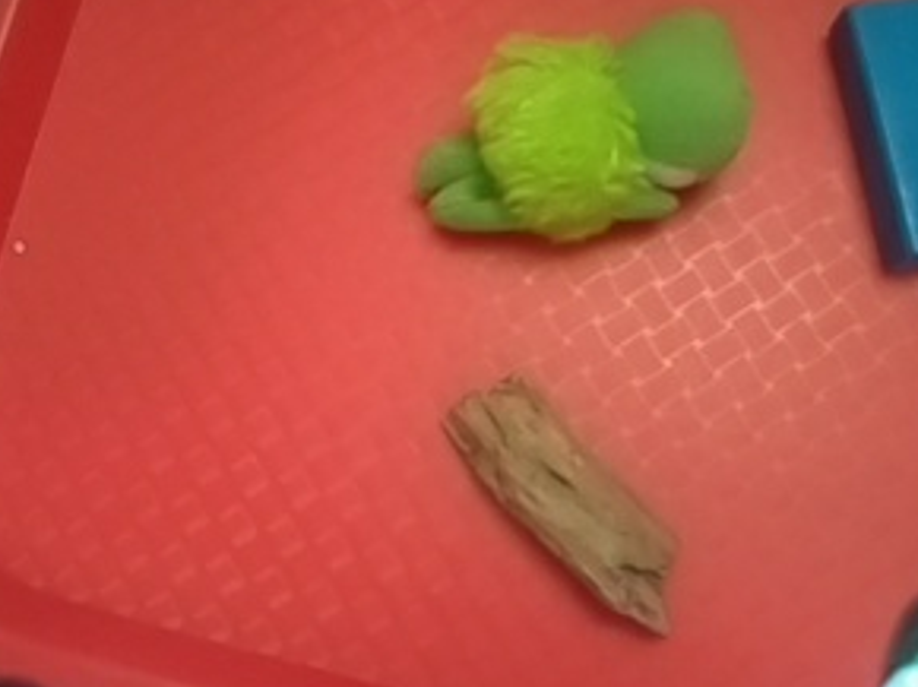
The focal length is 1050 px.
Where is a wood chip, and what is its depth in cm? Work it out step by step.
Location: (508, 432)
Opposite edges: (472, 398), (666, 606)
Apparent size = sqrt((666 - 472)**2 + (606 - 398)**2) = 284 px
Real size ~ 6.0 cm
Distance from the camera = focal length * real size / apparent size = 1050 * 6.0 / 284 = 22.2 cm
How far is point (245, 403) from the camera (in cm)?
23.6
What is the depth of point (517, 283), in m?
0.238
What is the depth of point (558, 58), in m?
0.212
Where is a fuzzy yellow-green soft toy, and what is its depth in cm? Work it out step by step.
Location: (584, 140)
Opposite edges: (426, 155), (749, 108)
Apparent size = sqrt((749 - 426)**2 + (155 - 108)**2) = 326 px
Real size ~ 6.7 cm
Distance from the camera = focal length * real size / apparent size = 1050 * 6.7 / 326 = 21.6 cm
